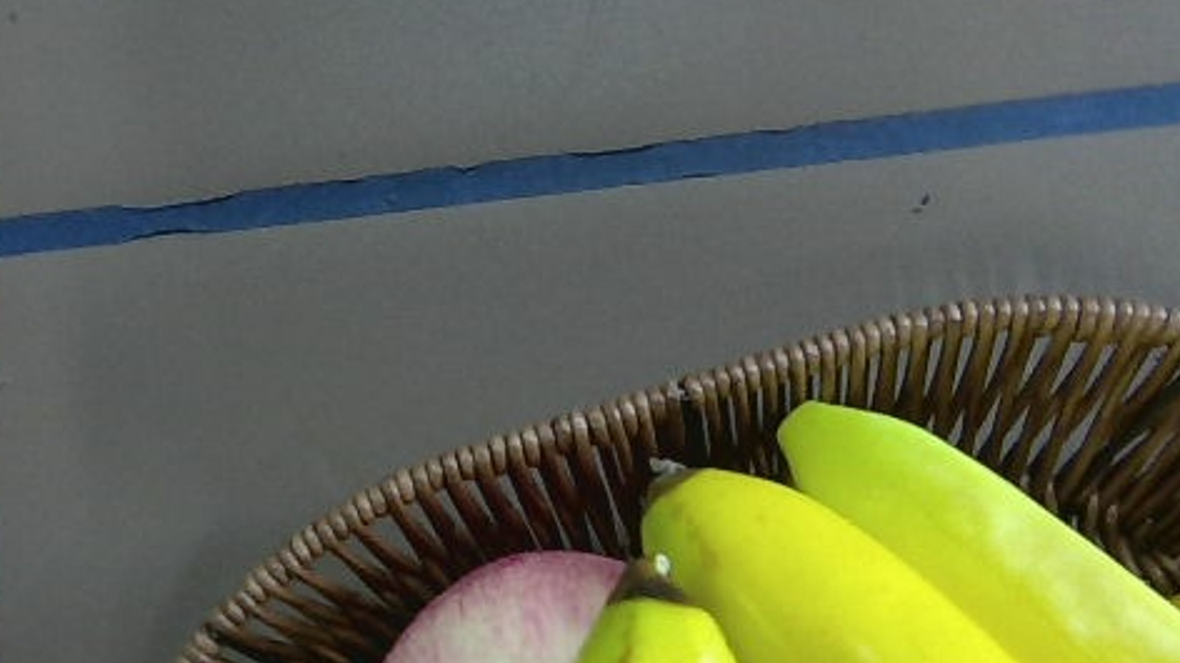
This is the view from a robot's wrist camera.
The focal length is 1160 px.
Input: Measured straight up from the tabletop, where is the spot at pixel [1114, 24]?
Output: 0.0cm
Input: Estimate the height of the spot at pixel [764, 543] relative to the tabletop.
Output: 8.8cm
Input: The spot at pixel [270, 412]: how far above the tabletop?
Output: 0.0cm
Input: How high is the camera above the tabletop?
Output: 28.3cm
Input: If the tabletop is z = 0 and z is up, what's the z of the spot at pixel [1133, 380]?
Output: 3.0cm
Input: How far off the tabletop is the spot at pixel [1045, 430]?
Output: 1.6cm
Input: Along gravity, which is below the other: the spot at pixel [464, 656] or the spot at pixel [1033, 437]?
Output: The spot at pixel [1033, 437]
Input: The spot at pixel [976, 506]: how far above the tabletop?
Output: 7.5cm
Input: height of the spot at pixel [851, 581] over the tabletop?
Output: 9.4cm
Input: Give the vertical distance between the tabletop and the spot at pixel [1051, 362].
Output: 3.4cm
